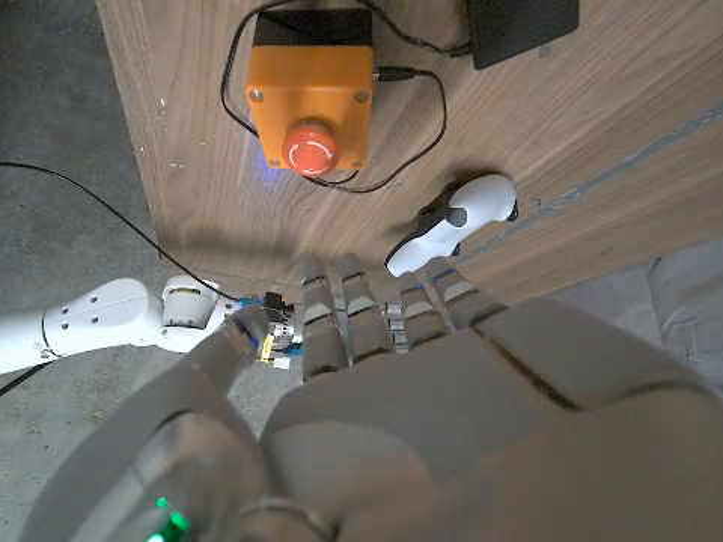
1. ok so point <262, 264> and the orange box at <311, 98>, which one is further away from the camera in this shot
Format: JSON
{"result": "point <262, 264>"}
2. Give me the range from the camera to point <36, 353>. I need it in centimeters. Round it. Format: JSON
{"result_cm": 35}
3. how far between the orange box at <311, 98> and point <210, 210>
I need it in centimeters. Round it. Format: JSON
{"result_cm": 29}
